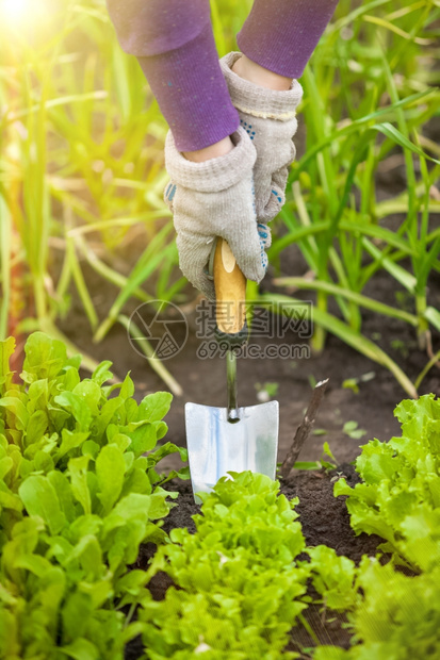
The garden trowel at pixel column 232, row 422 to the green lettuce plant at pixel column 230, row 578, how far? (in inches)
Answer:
9.7
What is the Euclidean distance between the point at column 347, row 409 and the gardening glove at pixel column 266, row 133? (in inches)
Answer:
18.3
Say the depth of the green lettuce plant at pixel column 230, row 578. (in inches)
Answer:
31.1
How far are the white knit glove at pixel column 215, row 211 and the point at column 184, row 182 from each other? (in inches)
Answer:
1.4
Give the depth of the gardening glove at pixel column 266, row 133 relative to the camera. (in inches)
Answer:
34.7
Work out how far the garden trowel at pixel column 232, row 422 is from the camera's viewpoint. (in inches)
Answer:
39.9
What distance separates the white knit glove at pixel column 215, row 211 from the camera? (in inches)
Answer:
33.9
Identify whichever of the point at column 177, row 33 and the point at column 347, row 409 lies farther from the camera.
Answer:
point at column 347, row 409
